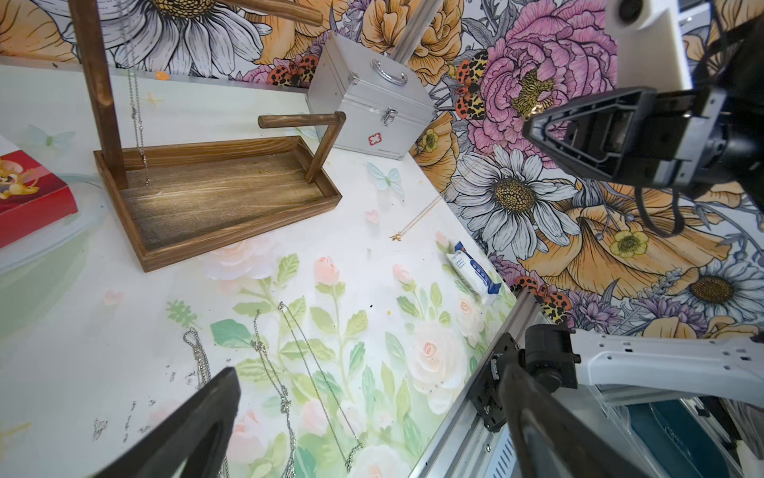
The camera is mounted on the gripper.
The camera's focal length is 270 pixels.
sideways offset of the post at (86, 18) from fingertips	Left 23.2 centimetres
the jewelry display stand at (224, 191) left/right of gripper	Left
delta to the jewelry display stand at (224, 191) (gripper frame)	Left 23.5 centimetres, then down 5.1 centimetres, then forward 34.0 centimetres
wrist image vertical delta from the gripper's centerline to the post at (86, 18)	Up 13.4 centimetres
